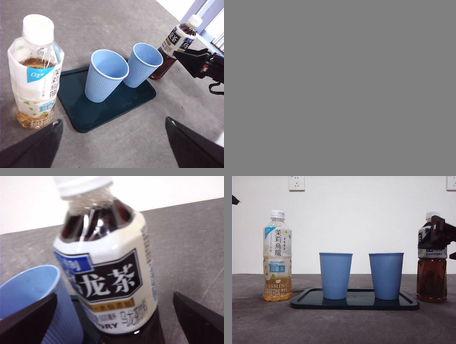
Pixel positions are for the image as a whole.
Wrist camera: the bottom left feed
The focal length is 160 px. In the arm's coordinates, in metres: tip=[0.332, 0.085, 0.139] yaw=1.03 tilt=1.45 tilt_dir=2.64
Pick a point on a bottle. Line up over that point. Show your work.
Bottle: pixel (108, 271)
Where the gripper would land: (116, 297)
Offset right in the picture ≈ 0.006 m, ignoring height (the point only appears left of the landing spot because of the viewpoint)
Offset up in the picture ≈ -0.022 m, ignoring height (the point only appears above the landing spot because of the viewpoint)
Picture right, in the arm's axes = (cos(yaw), sin(yaw)) = (cos(1.03), sin(1.03)) = (0.515, 0.857)
Picture up, in the arm's axes = (-sin(yaw), cos(yaw)) = (-0.857, 0.515)
Move = offset right · picture right + offset up · picture up = 0.006 · (0.515, 0.857) + (-0.022) · (-0.857, 0.515) = (0.022, -0.006) m
New position = tip + move = (0.332, 0.085) + (0.022, -0.006) = (0.354, 0.079) m
Distance to move = √(0.022² + (-0.006)²) = 0.023 m
Lined up before the move (within 0.02 m)? 0.023 ≥ 0.02, so no
